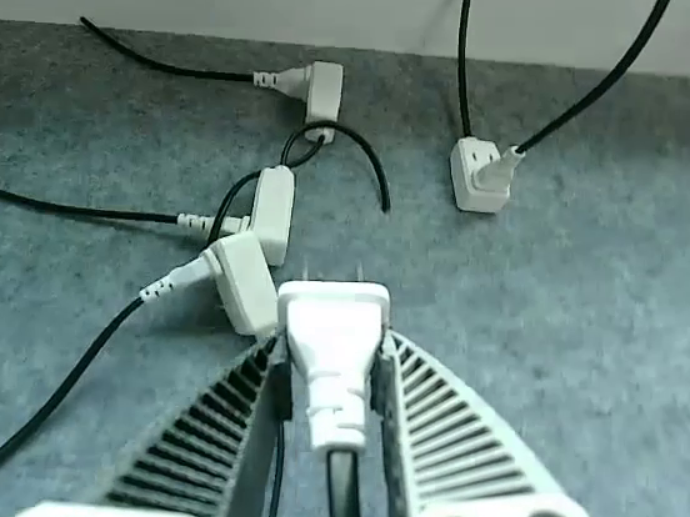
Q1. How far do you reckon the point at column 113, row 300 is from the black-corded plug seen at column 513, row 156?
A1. roughly 24.3 centimeters

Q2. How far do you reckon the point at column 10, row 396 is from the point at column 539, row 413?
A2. roughly 26.3 centimeters

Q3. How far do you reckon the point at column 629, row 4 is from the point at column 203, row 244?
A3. roughly 36.8 centimeters

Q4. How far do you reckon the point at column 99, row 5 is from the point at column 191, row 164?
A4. roughly 13.0 centimeters

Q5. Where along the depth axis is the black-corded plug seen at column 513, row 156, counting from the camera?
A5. roughly 34.6 centimeters

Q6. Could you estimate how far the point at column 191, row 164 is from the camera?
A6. roughly 35.3 centimeters

